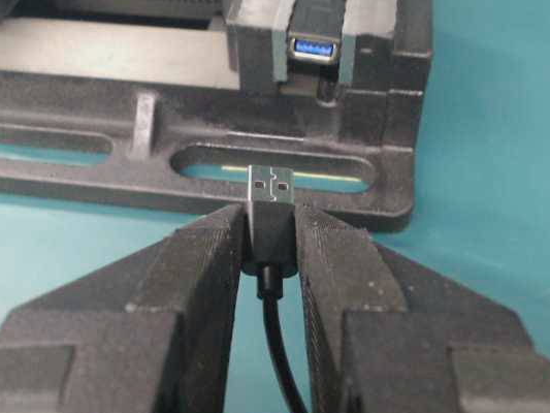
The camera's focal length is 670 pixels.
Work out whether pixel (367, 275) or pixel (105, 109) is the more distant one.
pixel (105, 109)
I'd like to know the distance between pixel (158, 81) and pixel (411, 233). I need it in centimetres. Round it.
11
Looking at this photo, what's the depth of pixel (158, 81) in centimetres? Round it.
26
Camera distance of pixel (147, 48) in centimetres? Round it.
27
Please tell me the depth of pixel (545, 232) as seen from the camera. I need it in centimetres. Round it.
25
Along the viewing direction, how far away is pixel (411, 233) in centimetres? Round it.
25
